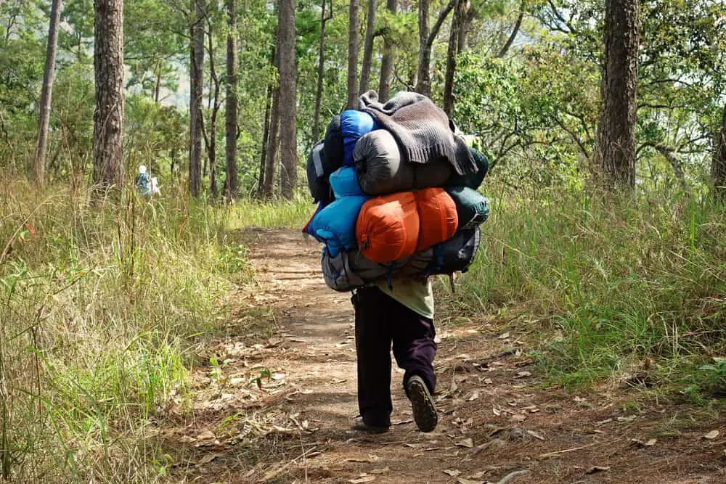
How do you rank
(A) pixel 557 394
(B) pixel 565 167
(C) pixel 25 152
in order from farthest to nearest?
(B) pixel 565 167 > (C) pixel 25 152 > (A) pixel 557 394

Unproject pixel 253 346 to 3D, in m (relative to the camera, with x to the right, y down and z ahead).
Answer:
(-0.88, 0.84, 11.30)

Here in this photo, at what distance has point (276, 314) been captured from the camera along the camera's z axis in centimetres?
1321

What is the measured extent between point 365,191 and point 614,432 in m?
1.64

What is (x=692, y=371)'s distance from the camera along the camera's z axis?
725 cm

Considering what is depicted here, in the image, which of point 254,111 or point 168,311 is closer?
point 168,311

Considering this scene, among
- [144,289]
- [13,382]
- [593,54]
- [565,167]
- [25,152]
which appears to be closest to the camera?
[13,382]

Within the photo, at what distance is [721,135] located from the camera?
1065cm

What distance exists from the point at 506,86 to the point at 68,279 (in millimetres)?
32424

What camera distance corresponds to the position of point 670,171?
1191 cm

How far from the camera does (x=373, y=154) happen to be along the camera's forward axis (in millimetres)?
6477

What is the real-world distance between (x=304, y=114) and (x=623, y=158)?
59.4 m

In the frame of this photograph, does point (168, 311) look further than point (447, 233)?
Yes

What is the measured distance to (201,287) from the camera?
12.1 meters

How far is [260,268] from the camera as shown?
17.1m

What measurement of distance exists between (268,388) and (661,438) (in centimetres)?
374

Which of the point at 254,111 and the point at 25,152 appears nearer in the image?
the point at 25,152

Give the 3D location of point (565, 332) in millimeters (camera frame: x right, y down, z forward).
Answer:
(1339, 601, 9359)

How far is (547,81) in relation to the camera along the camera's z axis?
109 feet

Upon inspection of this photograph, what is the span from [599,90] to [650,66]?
4.43 feet

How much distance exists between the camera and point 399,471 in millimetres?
6680

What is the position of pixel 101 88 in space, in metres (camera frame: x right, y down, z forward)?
(-2.91, -1.71, 15.70)

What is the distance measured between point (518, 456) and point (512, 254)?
581 cm
